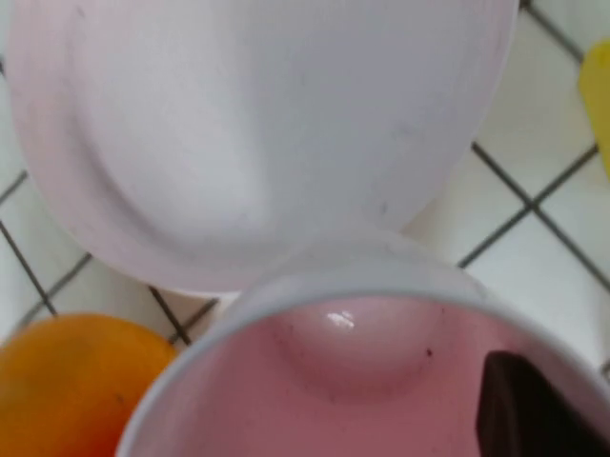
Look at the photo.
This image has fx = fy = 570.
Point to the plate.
258,124
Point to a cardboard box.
Not in view.
